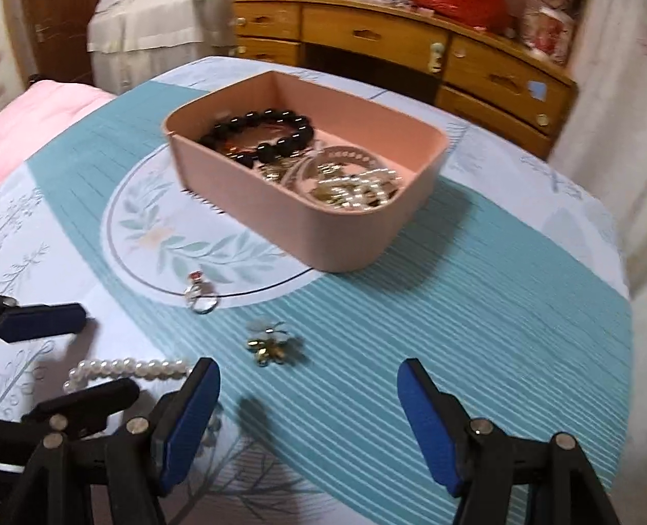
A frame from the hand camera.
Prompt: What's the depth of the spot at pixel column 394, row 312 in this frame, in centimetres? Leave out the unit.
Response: 16.1

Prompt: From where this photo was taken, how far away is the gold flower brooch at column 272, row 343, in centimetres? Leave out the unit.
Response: 14.5

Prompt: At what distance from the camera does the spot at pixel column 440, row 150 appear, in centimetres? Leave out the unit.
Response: 18.1

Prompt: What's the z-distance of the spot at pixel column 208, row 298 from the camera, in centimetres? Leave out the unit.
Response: 15.9

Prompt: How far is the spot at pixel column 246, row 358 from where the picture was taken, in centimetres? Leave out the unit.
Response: 14.1

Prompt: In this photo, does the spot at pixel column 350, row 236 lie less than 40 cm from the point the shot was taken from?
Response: Yep.

